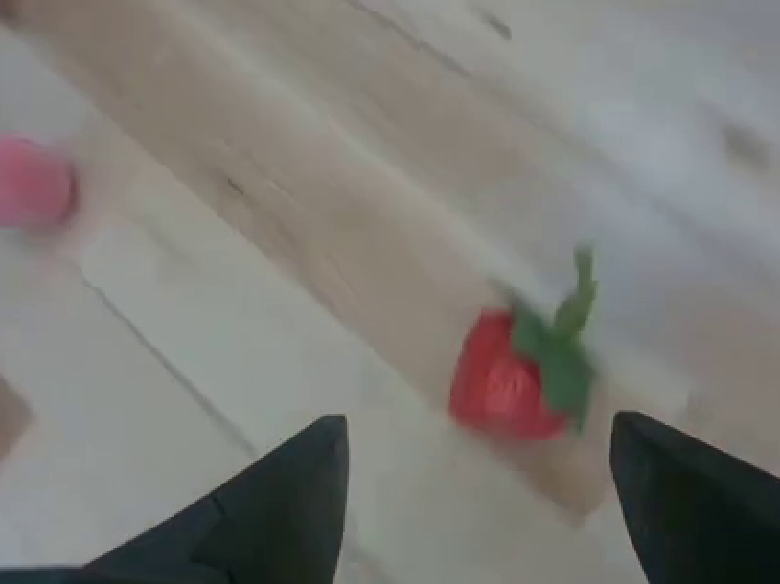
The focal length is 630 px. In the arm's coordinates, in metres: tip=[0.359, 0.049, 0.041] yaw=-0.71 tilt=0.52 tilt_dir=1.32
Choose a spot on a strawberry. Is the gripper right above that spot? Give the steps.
Strawberry: at (516, 372)
Spot straight below the gripper: (507, 425)
Gap right in the picture ≈ 0.002 m
Gap up in the picture ≈ 0.012 m
Picture right, in the arm's axes = (cos(yaw), sin(yaw)) = (cos(-0.71), sin(-0.71)) = (0.758, -0.652)
Picture up, in the arm's axes = (-sin(yaw), cos(yaw)) = (0.652, 0.758)
Move = gap right × picture right + gap up × picture up = 0.002 × (0.758, -0.652) + 0.012 × (0.652, 0.758) = (0.009, 0.008) m
Goal = tip + move = (0.359, 0.049) + (0.009, 0.008) = (0.368, 0.057) m
Distance to move = √(0.009² + 0.008²) = 0.012 m
Lined up (within 0.02 m)? 0.012 < 0.02, so yes
